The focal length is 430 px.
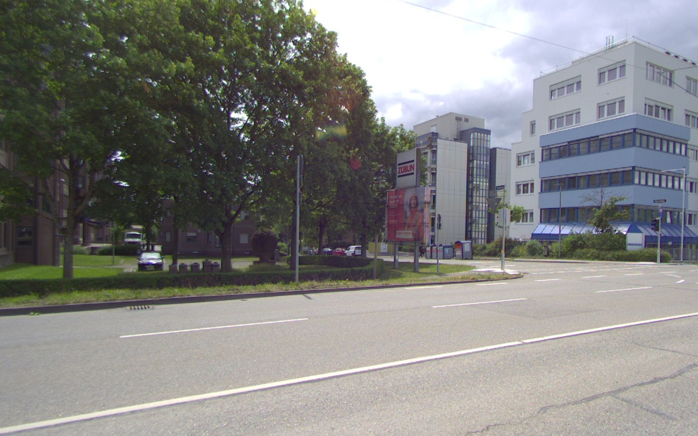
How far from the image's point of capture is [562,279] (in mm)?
15012

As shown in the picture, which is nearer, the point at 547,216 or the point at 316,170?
the point at 316,170

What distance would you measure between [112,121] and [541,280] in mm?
15312

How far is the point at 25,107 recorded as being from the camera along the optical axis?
41.3ft

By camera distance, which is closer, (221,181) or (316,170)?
(221,181)

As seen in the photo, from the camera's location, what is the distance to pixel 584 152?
46.5 meters

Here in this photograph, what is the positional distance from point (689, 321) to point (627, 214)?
41.3 meters

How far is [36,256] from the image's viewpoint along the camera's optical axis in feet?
112

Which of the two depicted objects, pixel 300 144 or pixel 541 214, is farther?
pixel 541 214

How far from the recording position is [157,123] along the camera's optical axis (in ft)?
46.7

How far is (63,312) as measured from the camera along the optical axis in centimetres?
856

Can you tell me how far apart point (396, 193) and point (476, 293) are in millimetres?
14815

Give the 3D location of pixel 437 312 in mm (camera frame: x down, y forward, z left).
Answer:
(1782, 8236, -1743)

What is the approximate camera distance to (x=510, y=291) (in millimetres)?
11418

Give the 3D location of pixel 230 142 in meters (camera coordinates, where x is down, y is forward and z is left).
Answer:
(-3.16, 19.04, 5.16)

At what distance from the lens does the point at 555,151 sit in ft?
164

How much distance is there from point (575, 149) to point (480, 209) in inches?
1043

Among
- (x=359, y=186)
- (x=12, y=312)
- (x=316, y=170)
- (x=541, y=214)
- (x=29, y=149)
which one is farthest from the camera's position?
(x=541, y=214)

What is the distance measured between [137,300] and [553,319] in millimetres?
8642

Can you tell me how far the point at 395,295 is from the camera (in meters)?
10.8

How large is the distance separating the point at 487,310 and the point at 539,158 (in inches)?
1922

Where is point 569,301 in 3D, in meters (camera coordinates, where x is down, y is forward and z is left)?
(1.88, 9.72, -5.17)

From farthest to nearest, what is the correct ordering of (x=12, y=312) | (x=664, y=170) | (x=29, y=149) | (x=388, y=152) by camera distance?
(x=664, y=170), (x=388, y=152), (x=29, y=149), (x=12, y=312)
